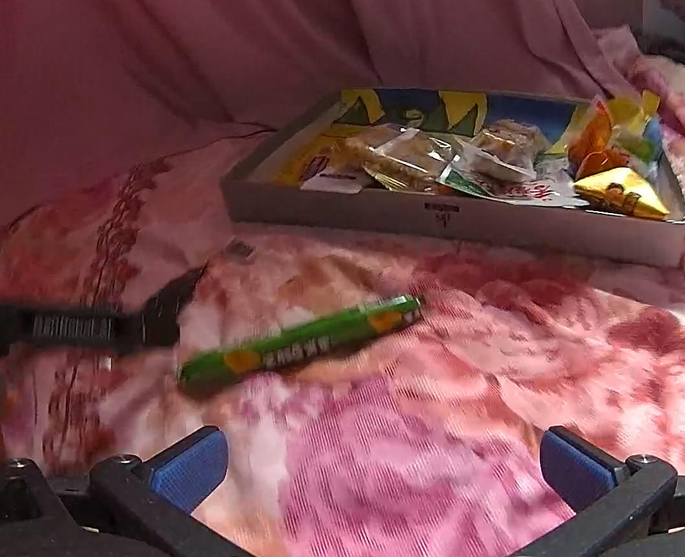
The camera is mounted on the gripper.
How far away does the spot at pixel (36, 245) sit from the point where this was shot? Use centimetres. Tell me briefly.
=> It's roughly 40.1 centimetres from the lens.
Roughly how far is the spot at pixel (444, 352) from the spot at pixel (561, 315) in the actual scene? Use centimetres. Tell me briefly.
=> The distance is about 7.5 centimetres.
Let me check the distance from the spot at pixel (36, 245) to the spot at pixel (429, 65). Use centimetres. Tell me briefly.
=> Around 53.6 centimetres.
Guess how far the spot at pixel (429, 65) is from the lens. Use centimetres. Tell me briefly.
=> It's roughly 62.1 centimetres from the lens.
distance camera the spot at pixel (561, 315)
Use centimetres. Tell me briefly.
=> About 25.9 centimetres.
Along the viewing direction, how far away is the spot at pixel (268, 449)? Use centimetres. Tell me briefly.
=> About 21.4 centimetres.
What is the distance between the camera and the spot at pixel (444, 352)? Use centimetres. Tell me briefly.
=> Maybe 24.9 centimetres.
